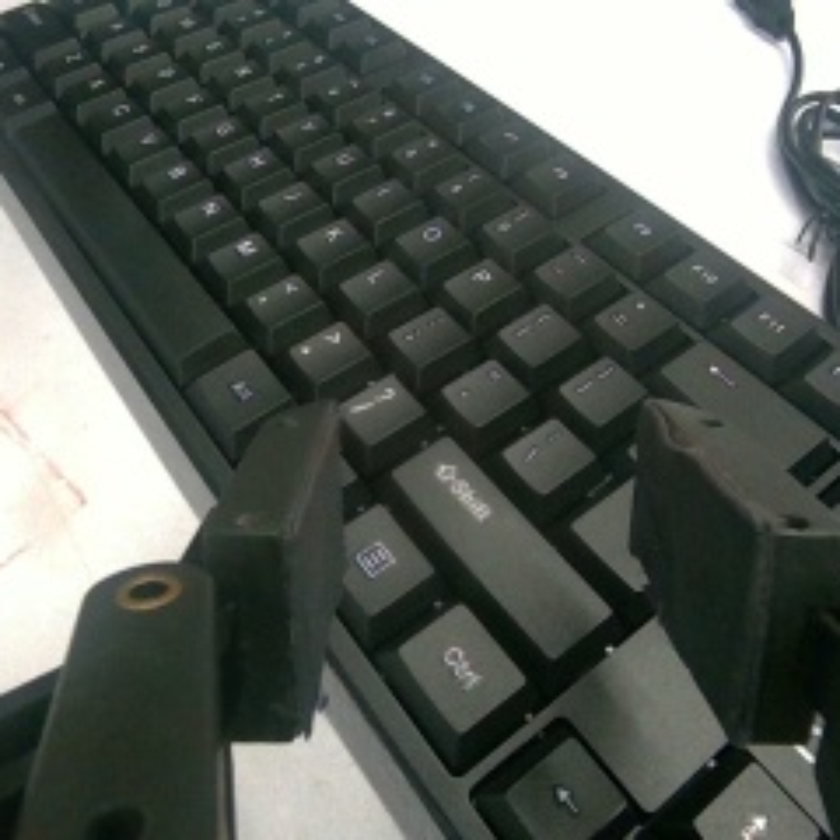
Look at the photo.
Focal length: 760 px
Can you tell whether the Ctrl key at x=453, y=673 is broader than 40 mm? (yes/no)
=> no
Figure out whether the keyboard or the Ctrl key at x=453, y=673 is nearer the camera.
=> the Ctrl key
